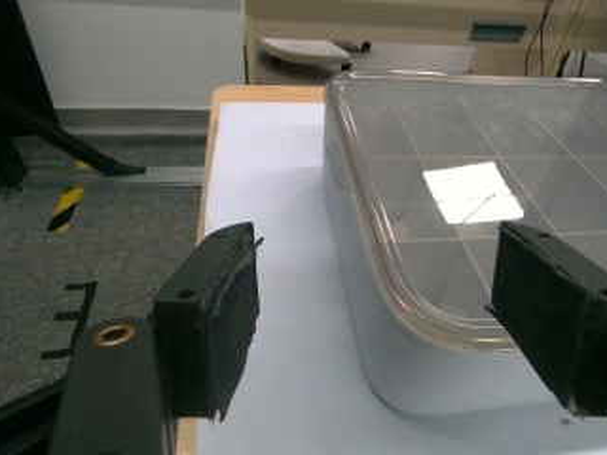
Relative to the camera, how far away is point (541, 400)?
20.4 centimetres

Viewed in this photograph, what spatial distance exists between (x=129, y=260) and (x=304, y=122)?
830 mm

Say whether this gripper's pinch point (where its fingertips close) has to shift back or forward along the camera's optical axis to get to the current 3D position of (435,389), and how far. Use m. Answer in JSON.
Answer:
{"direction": "forward", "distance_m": 0.068}

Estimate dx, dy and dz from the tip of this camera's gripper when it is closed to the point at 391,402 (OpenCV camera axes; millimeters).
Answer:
(26, 82, 92)

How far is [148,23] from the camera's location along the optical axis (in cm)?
126.9

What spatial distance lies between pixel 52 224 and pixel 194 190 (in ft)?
1.277

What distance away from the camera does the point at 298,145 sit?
1.271ft

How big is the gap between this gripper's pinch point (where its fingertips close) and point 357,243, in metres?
0.095

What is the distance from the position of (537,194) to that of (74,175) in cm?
137.5

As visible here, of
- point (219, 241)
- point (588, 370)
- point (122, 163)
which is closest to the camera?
point (588, 370)

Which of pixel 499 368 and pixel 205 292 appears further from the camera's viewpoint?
pixel 499 368

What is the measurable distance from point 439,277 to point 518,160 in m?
0.142

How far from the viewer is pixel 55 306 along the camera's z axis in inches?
38.85

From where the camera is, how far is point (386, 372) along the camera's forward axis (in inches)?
7.47

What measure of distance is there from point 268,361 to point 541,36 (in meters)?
1.708

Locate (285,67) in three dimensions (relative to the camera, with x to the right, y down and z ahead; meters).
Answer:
(-0.082, -0.755, 1.939)

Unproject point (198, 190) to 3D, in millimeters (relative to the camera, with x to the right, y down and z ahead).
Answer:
(-324, -115, 1302)

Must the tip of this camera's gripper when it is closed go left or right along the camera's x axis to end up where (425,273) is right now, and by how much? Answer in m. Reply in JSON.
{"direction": "right", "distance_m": 0.043}

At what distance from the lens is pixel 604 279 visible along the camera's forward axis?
7.1 cm

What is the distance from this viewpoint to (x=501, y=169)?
10.86 inches

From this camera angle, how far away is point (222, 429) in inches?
7.87

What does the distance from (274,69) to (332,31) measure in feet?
1.883

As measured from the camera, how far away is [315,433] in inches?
7.85

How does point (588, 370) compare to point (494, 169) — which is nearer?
point (588, 370)

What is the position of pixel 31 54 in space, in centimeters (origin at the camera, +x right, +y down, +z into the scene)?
(-69.2, -44.3, 109.1)

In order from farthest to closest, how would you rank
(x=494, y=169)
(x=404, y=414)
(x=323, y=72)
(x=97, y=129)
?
(x=323, y=72) > (x=97, y=129) > (x=494, y=169) > (x=404, y=414)

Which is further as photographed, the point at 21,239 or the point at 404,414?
the point at 21,239
